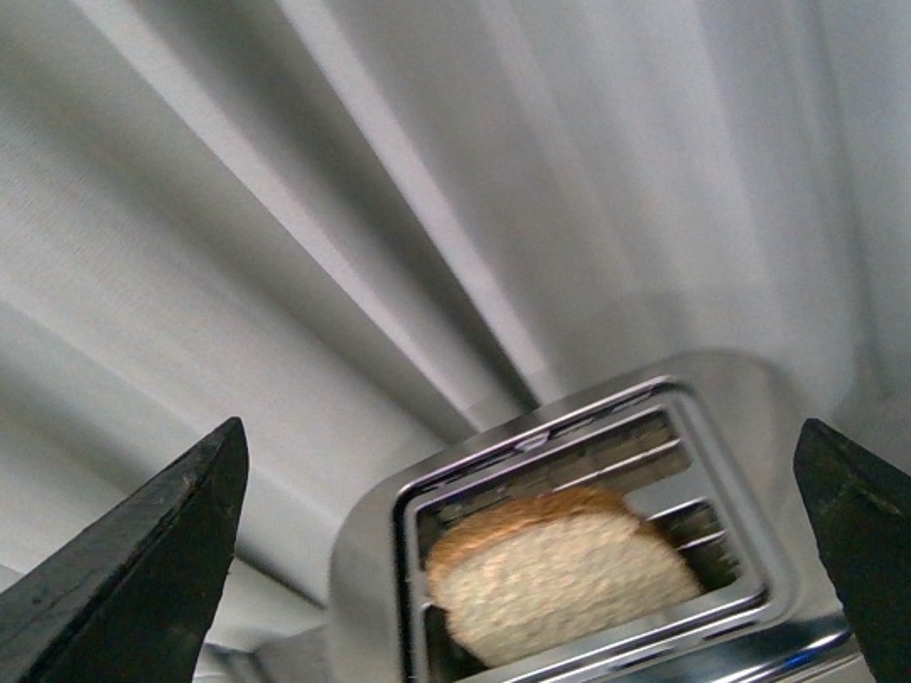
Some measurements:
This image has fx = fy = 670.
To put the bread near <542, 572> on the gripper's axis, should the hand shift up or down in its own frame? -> down
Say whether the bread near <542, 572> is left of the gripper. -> no
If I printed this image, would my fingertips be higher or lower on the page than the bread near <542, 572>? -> higher
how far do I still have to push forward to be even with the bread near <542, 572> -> 103 millimeters
